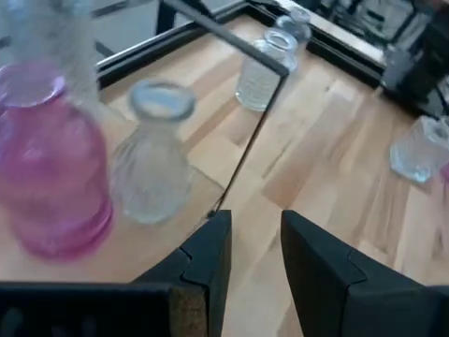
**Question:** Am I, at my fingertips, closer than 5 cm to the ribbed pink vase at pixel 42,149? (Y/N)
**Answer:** N

